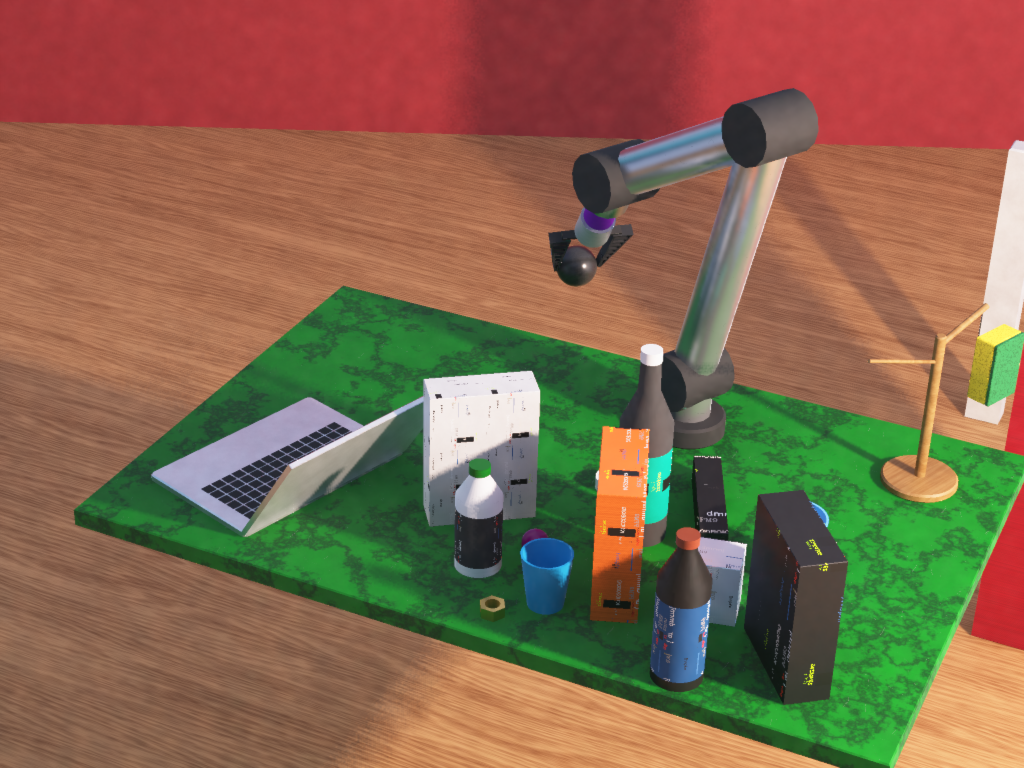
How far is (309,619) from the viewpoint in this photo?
3.90 meters

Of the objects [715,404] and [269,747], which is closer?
[715,404]

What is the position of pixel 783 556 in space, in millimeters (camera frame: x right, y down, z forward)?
(337, 214, 2434)

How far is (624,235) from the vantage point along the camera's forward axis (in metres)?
3.06

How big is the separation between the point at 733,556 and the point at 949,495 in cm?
46.6

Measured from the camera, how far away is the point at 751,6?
227.43 inches

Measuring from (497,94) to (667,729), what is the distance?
276.8 cm

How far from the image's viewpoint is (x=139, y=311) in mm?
4975

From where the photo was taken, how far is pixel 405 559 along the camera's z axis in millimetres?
2737

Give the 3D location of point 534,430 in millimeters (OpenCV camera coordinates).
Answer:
(32, 65, 2758)

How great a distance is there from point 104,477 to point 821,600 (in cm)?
229.6

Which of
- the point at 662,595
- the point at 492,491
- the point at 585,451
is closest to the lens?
the point at 662,595

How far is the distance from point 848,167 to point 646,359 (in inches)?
132.41

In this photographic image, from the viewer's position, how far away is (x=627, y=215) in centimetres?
553.0

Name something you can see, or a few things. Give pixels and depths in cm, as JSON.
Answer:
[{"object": "cup", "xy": [546, 574], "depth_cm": 259.1}, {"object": "box", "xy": [709, 498], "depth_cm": 280.8}]

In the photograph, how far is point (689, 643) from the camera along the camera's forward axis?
2.46 m

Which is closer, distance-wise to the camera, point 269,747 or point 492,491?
point 492,491

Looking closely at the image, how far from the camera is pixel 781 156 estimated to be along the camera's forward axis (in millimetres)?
2681
